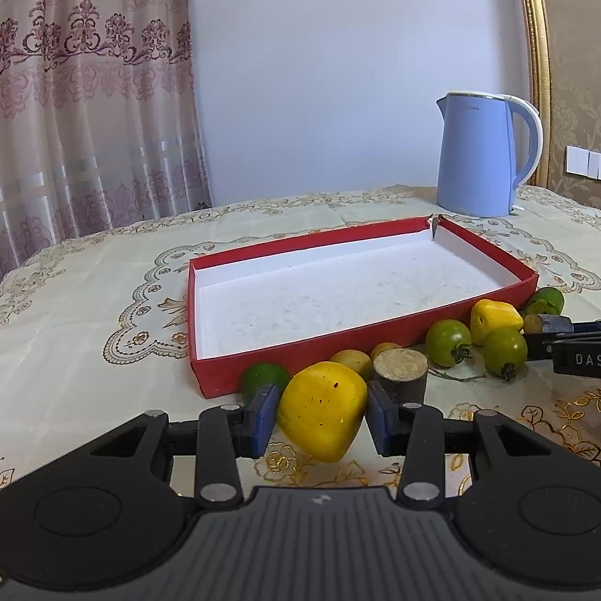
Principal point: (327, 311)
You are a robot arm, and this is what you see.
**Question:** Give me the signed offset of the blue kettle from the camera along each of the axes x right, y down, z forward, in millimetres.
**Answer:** (279, -229, 535)

